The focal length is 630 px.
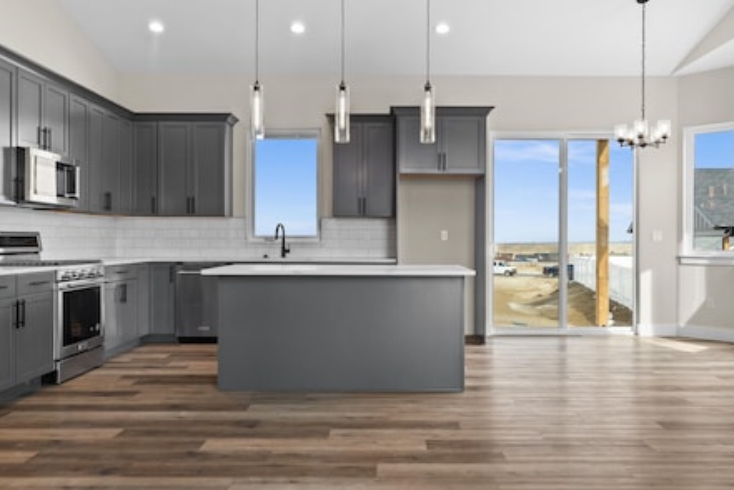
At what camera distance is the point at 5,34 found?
5.40 m

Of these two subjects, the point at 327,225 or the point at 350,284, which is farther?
the point at 327,225

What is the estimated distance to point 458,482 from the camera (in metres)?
2.89

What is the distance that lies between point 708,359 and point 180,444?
489 centimetres

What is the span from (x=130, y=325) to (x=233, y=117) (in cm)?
256

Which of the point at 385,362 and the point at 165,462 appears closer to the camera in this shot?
the point at 165,462

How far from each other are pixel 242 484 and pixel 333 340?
1.88m

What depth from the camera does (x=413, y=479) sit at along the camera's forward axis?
294 centimetres

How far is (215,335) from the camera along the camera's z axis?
6.84 m

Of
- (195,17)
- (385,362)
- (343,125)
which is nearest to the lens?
(343,125)

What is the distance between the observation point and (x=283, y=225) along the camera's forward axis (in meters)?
7.37

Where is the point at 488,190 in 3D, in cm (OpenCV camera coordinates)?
(142, -63, 726)

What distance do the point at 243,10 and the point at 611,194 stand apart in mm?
4612

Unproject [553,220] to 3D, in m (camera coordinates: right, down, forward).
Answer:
(2.21, -0.28, 7.38)

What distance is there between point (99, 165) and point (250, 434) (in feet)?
12.6

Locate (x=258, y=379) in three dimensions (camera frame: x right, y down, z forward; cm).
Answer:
(-81, 101, 473)

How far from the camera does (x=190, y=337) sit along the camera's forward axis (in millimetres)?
6889

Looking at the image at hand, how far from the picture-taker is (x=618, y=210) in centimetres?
736

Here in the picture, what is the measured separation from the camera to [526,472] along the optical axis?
301 centimetres

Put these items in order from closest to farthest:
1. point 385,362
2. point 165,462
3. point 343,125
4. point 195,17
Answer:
1. point 165,462
2. point 343,125
3. point 385,362
4. point 195,17

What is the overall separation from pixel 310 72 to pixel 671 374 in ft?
16.2

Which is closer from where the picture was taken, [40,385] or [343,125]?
[343,125]

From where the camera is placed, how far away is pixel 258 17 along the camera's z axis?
6.44 m
